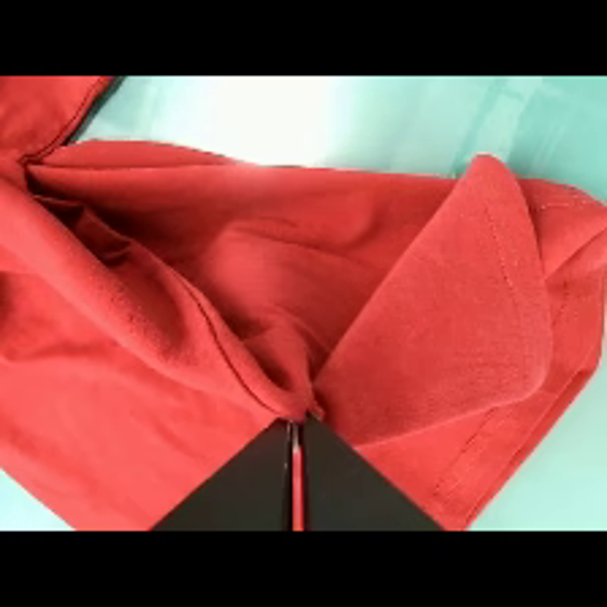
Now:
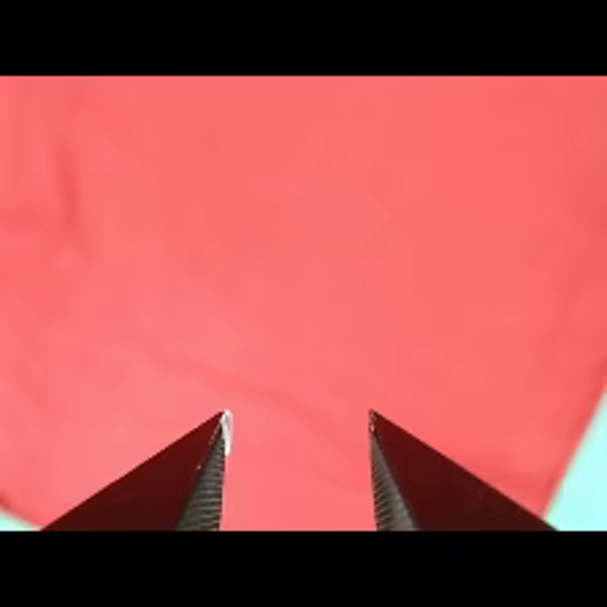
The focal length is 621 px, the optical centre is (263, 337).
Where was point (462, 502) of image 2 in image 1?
on the gripper
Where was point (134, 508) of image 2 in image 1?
on the gripper
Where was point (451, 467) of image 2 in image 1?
on the gripper
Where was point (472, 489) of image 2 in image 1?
on the gripper
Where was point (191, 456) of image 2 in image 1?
on the gripper
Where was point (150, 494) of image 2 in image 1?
on the gripper
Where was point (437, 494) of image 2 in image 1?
on the gripper
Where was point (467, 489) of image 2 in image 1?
on the gripper
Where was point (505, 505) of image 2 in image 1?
on the gripper
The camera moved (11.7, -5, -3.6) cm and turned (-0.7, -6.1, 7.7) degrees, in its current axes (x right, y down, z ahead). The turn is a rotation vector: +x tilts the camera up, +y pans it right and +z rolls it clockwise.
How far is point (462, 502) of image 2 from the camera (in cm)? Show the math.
Match in image 1: it moves with the camera, so can't triangulate
Depth ≈ 11.2 cm
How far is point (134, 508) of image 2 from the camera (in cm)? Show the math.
Match in image 1: it moves with the camera, so can't triangulate
Depth ≈ 11.0 cm
